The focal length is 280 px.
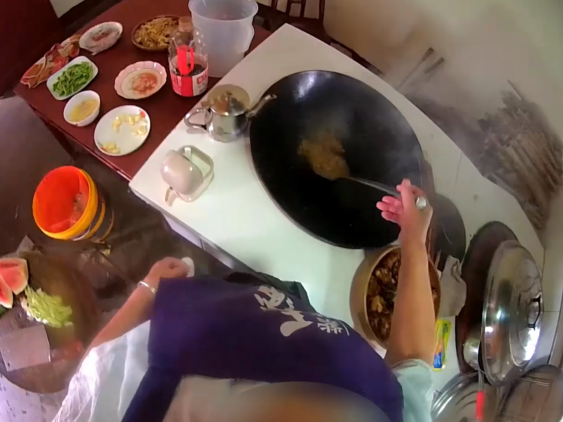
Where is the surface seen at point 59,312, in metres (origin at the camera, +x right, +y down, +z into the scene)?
(-0.506, 0.224, 0.463)

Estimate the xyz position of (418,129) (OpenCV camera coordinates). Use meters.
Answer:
(0.496, -0.302, 0.894)

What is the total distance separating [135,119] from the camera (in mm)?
721

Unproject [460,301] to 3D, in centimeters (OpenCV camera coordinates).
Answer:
(58.7, 25.8, 73.2)

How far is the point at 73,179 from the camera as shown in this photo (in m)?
0.961

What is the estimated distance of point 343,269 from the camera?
66.0 cm

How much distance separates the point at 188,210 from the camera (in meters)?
0.621

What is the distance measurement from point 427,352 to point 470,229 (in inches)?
27.75

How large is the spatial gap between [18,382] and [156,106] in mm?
912

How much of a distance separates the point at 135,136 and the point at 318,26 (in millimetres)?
1658

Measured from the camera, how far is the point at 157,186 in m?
0.609

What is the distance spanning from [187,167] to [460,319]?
2.928 ft

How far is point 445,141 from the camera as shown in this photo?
93.7 cm

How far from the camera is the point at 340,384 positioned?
20.6 centimetres

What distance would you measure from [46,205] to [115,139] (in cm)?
55.3

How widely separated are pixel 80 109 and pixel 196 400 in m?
0.870

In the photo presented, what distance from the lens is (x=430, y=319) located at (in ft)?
1.284

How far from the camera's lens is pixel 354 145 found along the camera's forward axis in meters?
0.821
